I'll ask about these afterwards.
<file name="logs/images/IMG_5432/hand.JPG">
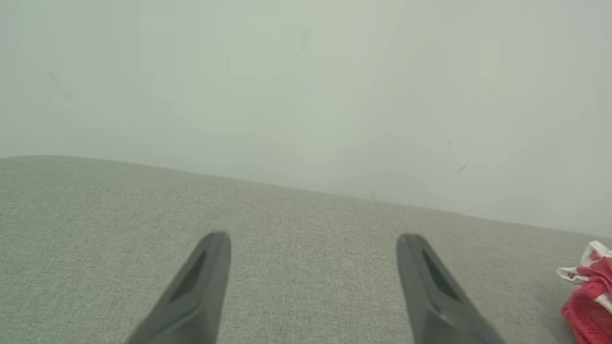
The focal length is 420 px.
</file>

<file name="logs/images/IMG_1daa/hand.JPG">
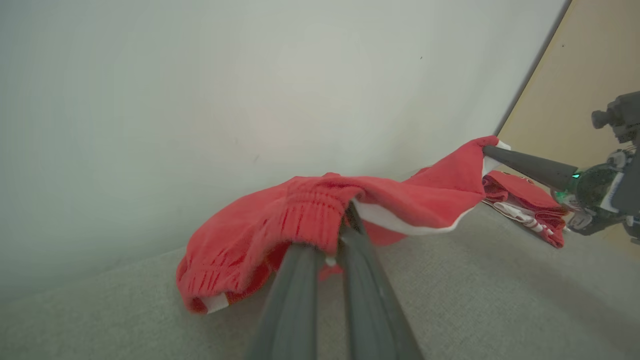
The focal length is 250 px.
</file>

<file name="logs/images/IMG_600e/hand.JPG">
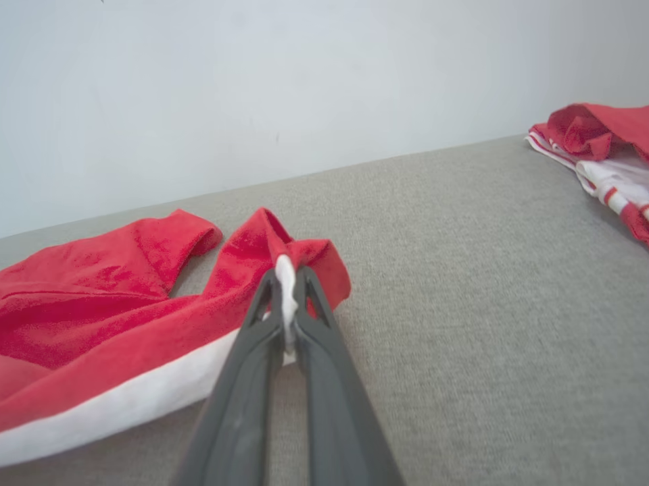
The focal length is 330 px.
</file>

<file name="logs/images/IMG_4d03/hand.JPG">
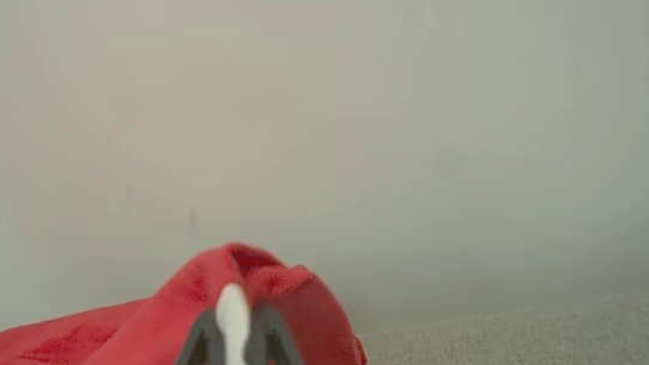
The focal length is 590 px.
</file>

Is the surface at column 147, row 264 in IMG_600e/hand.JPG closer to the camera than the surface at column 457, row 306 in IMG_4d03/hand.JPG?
yes
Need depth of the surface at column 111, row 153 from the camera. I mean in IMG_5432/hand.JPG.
0.618m
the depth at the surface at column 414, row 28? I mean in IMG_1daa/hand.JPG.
0.493m
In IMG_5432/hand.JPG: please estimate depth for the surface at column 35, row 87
0.582m
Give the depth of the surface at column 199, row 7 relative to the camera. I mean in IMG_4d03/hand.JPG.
0.357m
